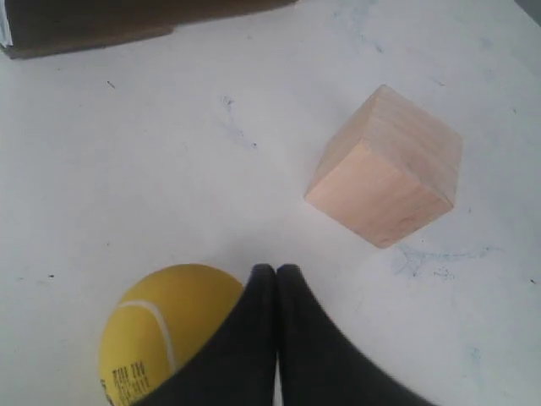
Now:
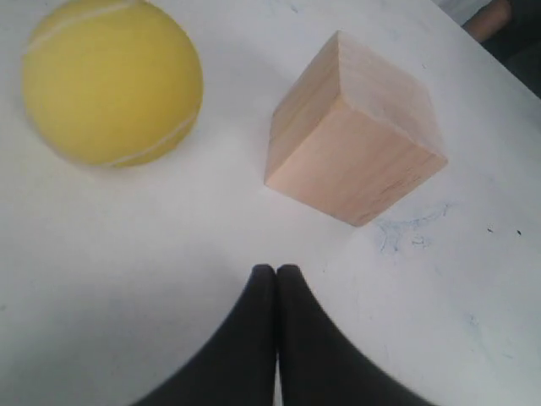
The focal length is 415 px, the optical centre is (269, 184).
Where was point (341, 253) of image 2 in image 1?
[357, 266]
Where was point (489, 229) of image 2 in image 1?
[531, 279]
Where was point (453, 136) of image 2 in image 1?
[523, 184]
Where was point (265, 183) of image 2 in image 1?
[304, 198]
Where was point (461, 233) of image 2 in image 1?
[495, 276]
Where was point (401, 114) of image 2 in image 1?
[419, 160]
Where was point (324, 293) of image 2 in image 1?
[330, 293]
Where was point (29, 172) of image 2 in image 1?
[135, 164]
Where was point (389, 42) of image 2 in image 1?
[479, 83]
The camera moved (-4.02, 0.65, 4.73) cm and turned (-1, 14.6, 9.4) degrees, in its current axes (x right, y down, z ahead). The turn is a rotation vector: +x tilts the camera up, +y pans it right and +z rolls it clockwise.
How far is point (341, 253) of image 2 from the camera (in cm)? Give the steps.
In image 1: (357, 266)
Lens distortion: small
Corrected for the turn = (357, 266) rotated by (1, -14.6, -9.4) degrees = (262, 250)
Shift in x = 262 - 341 = -79 px
Pixels from centre = 262 - 269 = -7 px
Depth = (focal length * move right - pixels from centre * move ahead) / shift = (415 * (-4.02) - (-7) * 4.73) / (-79) = (-1668.3 - (-33.11)) / (-79) = -1635.19 / (-79) = 20.7 cm
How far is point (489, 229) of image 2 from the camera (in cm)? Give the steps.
In image 1: (531, 279)
Lens distortion: small
Corrected for the turn = (531, 279) rotated by (1, -14.6, -9.4) degrees = (411, 230)
Shift in x = 411 - 489 = -78 px
Pixels from centre = 411 - 269 = 142 px
Depth = (focal length * move right - pixels from centre * move ahead) / shift = (415 * (-4.02) - 142 * 4.73) / (-78) = (-1668.3 - 671.66) / (-78) = -2339.96 / (-78) = 30.0 cm
